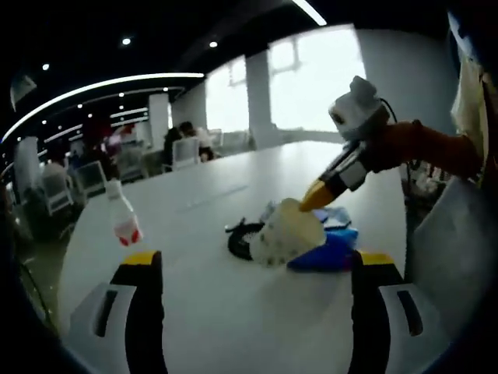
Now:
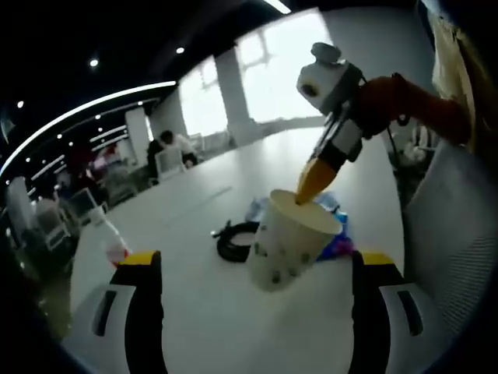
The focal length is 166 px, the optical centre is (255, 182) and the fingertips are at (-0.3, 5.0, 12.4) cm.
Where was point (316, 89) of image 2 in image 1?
[344, 119]
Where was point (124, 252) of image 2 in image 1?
[135, 231]
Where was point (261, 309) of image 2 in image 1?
[263, 307]
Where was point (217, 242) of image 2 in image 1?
[229, 237]
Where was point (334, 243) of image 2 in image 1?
[340, 255]
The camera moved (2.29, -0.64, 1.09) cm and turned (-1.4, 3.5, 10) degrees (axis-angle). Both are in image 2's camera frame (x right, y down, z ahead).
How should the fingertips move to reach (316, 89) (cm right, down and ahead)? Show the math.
In image 1: (344, 119)
Lens distortion: too large to triangulate
Depth by eye ≈ 16.2 cm
Right of the camera ≈ 7.1 cm
Down from the camera ≈ -10.9 cm
From the fingertips = (right, down, depth) - fingertips = (7.1, -10.9, 16.2) - (-0.3, 5.0, 12.4) = (7.4, -15.9, 3.8) cm
Between the fingers? no
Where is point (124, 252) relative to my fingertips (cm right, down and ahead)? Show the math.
In image 1: (135, 231)
Lens distortion: too large to triangulate
Depth by eye ≈ 20.7 cm
Right of the camera ≈ -23.5 cm
Down from the camera ≈ 12.5 cm
From the fingertips = (right, down, depth) - fingertips = (-23.5, 12.5, 20.7) - (-0.3, 5.0, 12.4) = (-23.2, 7.5, 8.3) cm
Between the fingers? no
